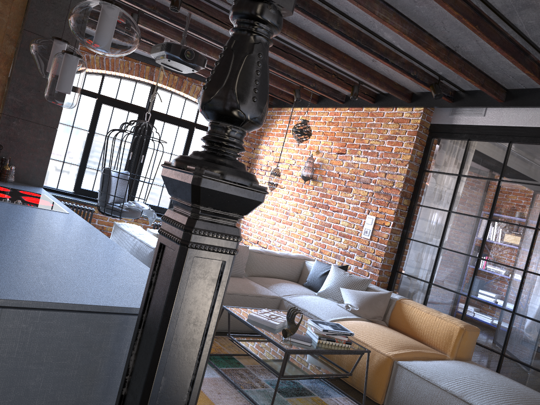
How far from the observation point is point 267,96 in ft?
3.67

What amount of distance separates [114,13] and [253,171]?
4.97m

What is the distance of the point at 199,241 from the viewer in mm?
1055

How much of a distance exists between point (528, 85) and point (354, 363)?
2754mm

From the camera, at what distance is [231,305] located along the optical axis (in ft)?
13.3

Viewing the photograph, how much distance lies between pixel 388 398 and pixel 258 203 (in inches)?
109

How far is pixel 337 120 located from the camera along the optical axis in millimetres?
5954

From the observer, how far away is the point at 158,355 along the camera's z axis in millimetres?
1049

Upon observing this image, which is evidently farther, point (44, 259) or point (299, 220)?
point (299, 220)

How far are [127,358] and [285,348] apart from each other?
1.73 metres

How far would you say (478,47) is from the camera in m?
3.50

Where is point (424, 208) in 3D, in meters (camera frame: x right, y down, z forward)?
(1.63, 0.03, 4.94)

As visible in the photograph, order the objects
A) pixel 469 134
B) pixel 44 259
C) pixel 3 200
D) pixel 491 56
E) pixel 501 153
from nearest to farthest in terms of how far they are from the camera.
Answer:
1. pixel 44 259
2. pixel 3 200
3. pixel 491 56
4. pixel 501 153
5. pixel 469 134

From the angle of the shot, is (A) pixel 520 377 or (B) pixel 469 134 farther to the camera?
(B) pixel 469 134

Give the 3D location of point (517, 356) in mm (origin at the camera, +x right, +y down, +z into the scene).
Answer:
(2087, 1270, 3941)

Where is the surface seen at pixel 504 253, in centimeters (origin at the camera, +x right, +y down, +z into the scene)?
(210, 43, 419)

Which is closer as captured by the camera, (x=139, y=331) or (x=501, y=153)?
(x=139, y=331)

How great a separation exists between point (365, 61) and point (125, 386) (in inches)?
158

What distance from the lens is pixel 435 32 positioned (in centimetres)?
345

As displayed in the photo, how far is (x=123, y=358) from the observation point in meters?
1.35

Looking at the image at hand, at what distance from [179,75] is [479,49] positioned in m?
4.47

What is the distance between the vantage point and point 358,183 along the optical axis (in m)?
5.47

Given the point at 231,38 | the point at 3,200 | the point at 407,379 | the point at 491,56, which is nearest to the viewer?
the point at 231,38
